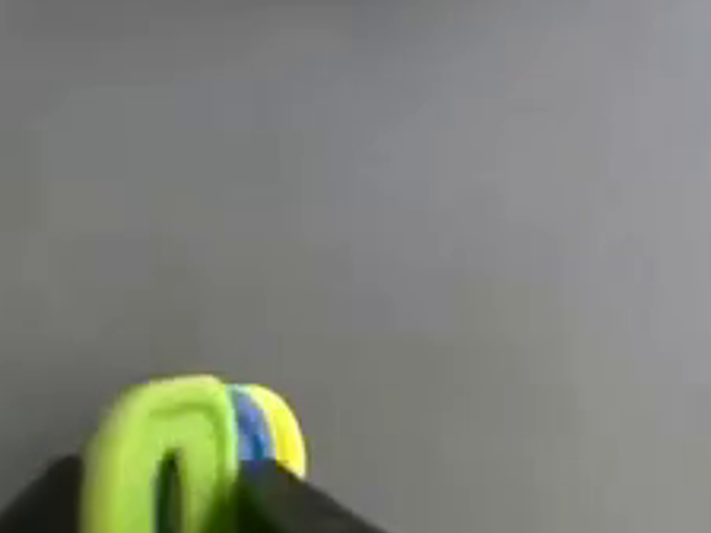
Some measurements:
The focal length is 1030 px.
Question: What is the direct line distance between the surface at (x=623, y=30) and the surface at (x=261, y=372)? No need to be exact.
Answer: About 5 cm.

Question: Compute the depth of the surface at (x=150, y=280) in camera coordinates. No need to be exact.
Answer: Maybe 10 cm.

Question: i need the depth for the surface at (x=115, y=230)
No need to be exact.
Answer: 10 cm from the camera.

